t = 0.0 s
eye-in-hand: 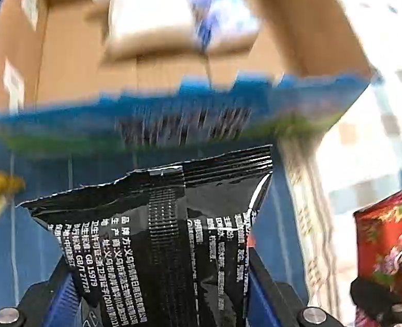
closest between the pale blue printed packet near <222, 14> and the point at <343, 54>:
point at <343, 54>
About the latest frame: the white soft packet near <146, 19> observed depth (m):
0.31
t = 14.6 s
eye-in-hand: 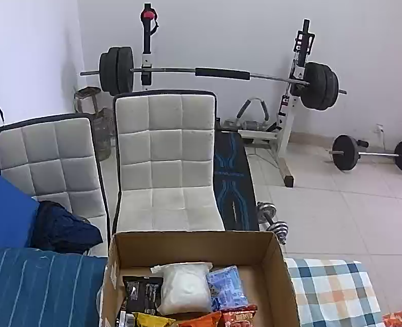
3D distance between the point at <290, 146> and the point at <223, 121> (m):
0.63
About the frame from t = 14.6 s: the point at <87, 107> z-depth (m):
2.00
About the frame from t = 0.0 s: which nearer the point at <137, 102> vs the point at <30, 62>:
point at <137, 102>
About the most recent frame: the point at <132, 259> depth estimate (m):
0.63
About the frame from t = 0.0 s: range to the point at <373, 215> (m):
0.16
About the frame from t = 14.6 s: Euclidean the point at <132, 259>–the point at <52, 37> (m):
1.41
